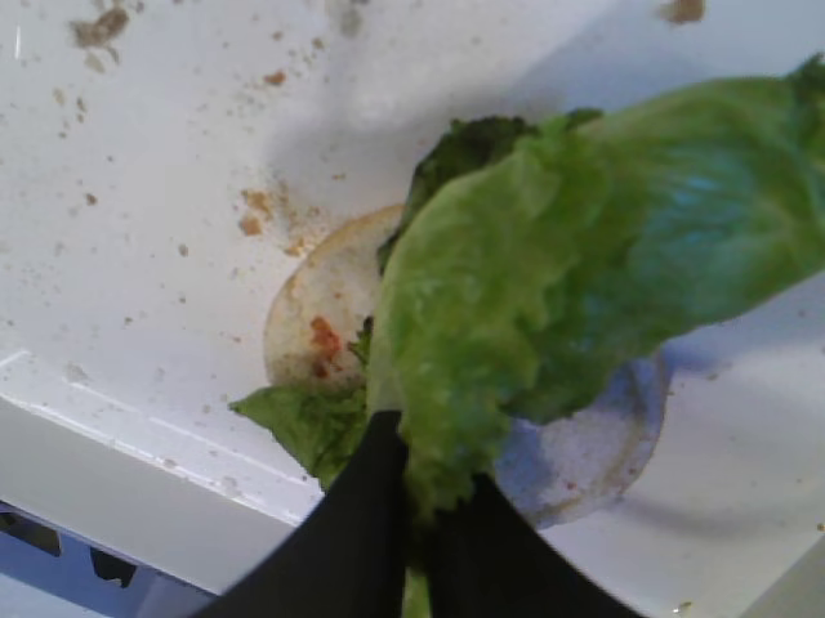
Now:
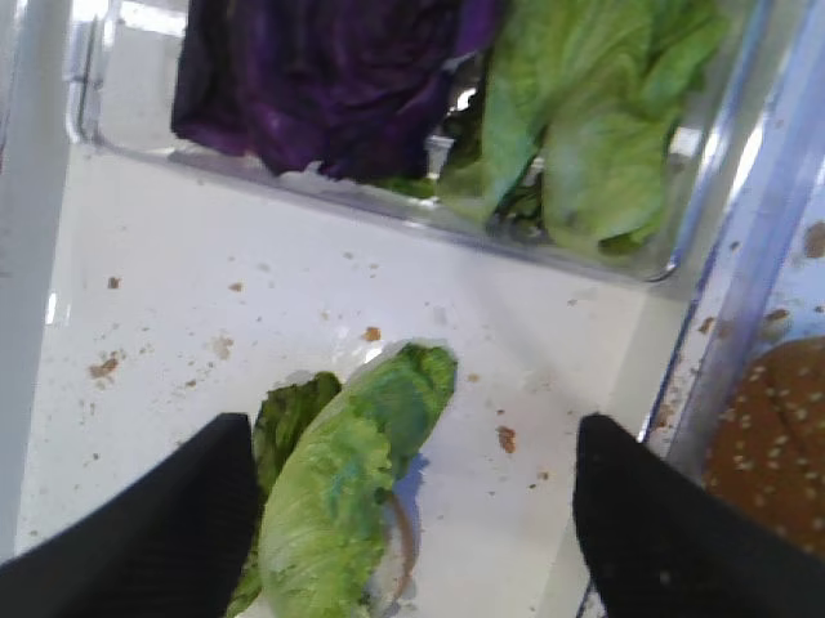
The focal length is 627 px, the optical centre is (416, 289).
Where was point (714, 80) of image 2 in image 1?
out of view
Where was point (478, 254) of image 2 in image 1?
out of view
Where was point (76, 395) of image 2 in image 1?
[46, 81]
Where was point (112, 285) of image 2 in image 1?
out of view
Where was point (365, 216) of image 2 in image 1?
out of view
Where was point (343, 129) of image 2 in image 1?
out of view
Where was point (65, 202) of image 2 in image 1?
out of view
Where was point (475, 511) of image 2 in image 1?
[772, 377]
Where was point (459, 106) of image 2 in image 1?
out of view
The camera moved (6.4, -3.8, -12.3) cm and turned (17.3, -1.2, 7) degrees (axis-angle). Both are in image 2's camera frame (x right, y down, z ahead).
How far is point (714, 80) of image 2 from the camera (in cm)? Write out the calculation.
Match in image 1: out of view, so can't triangulate
Depth ≈ 21.2 cm
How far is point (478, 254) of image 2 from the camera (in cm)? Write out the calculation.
Match in image 1: out of view, so can't triangulate
Depth ≈ 23.6 cm
